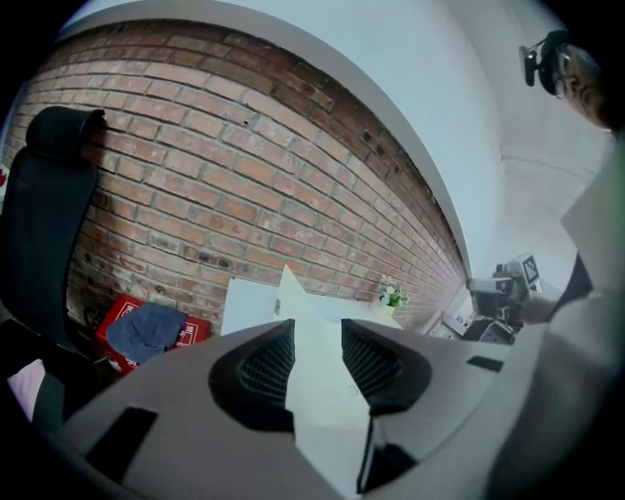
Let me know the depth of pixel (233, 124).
28.7 centimetres
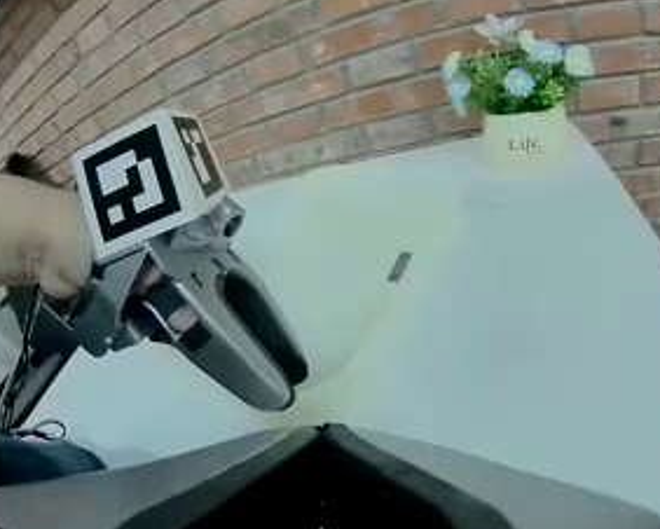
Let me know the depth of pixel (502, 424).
23.4 centimetres
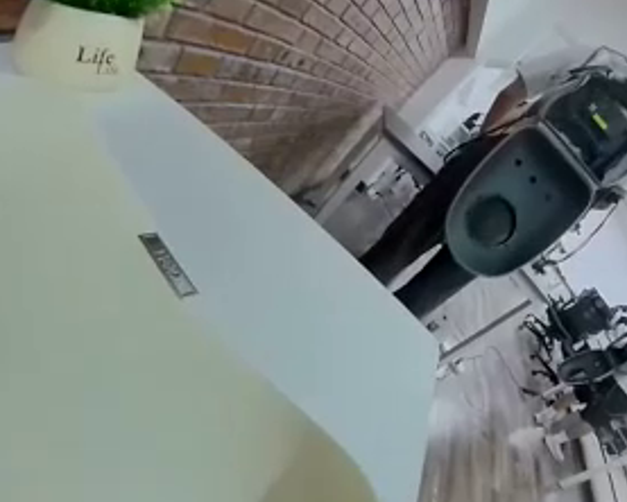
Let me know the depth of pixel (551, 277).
340.4 centimetres
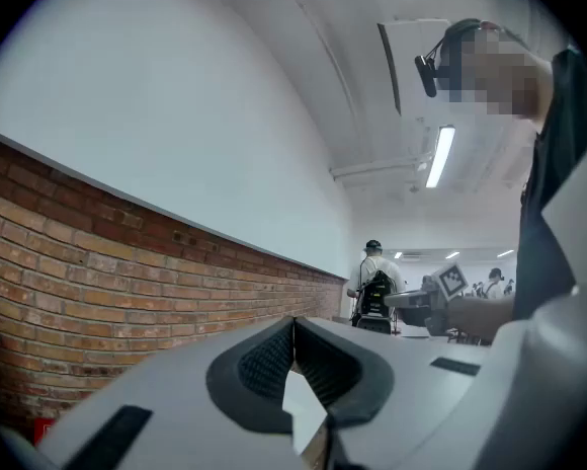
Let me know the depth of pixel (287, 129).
113.5 centimetres
